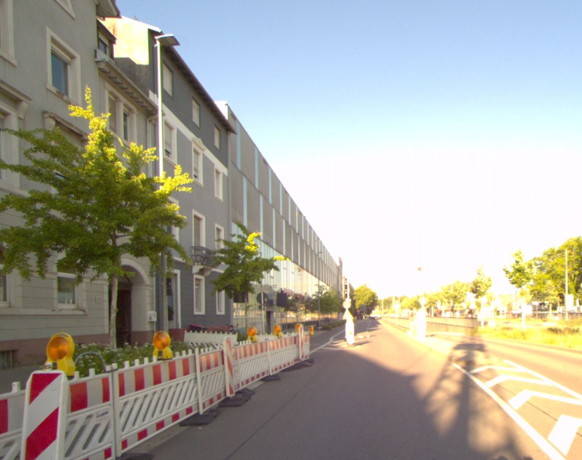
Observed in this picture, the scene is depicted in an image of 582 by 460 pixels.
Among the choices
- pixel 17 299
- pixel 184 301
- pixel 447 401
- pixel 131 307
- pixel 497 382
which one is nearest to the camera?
pixel 447 401

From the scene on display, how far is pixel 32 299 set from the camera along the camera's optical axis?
14257 mm

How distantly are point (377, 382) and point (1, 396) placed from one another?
26.8 feet

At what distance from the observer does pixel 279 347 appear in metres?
11.3

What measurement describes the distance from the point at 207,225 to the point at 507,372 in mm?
21518

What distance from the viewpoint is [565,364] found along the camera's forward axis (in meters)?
10.0

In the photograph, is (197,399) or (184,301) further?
(184,301)

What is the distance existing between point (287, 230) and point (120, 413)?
47.9 metres

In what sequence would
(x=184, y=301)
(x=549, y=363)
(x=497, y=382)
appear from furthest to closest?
(x=184, y=301)
(x=549, y=363)
(x=497, y=382)

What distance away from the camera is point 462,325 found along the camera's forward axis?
35512 mm

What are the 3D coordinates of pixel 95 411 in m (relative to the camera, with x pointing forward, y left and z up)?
(4.33, 1.91, -1.83)

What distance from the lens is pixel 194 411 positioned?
613 centimetres

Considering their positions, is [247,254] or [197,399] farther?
[247,254]

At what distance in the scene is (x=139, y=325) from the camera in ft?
65.5

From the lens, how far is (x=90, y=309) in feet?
54.4

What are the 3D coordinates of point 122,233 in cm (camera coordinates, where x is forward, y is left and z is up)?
(1163, 399, -21)

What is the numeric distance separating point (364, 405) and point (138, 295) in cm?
1545

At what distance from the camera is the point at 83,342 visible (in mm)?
15911

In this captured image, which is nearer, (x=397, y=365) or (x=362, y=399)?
(x=362, y=399)

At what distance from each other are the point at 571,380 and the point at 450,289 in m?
48.7

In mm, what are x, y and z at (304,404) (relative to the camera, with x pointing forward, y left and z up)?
(7528, -241, -3350)

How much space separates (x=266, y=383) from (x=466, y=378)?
5082 mm

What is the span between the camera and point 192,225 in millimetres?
25577
